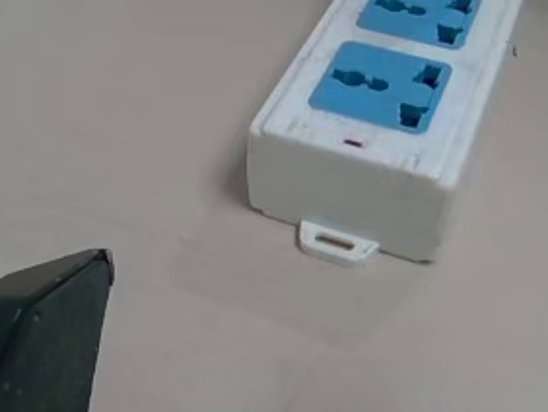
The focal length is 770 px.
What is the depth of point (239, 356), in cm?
20.3
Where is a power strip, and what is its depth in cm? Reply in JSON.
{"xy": [362, 138], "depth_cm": 20.7}
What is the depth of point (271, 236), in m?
0.231
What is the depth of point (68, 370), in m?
0.086
